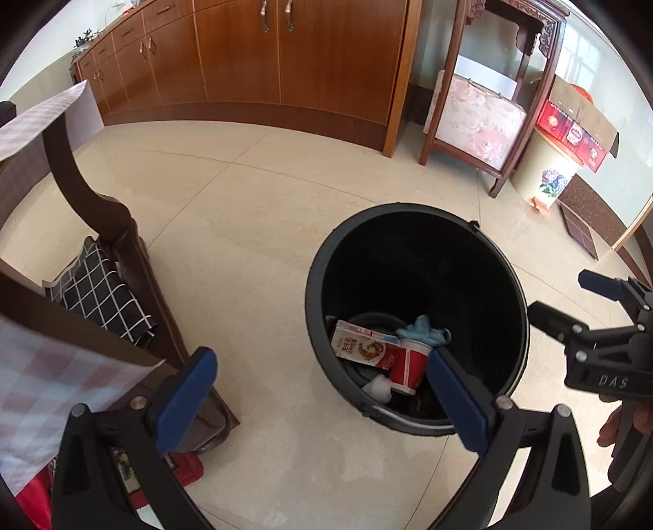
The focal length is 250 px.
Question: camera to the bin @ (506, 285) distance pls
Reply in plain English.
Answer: The depth of the bin @ (506, 285) is 0.229 meters.

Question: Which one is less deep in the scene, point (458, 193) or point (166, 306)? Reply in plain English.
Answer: Of point (458, 193) and point (166, 306), the one in front from the camera's view is point (166, 306).

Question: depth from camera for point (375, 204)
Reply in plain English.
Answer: From the viewpoint of this photo, point (375, 204) is 0.617 meters away.

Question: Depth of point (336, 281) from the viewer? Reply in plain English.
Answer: Measured from the camera, point (336, 281) is 0.282 meters away.

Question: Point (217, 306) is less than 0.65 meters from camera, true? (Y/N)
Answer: Y

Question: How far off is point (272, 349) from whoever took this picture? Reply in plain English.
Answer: In this image, the depth of point (272, 349) is roughly 0.423 meters.

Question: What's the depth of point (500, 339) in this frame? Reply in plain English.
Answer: Along the camera's viewing axis, point (500, 339) is 0.226 meters out.

